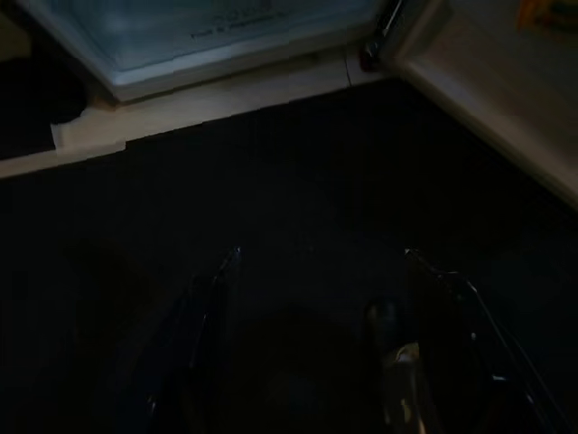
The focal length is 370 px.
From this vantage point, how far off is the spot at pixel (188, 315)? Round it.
About 7 cm
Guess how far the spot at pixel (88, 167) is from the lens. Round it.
About 53 cm
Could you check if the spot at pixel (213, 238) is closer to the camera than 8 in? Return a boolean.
False
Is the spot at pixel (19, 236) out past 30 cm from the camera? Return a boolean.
True
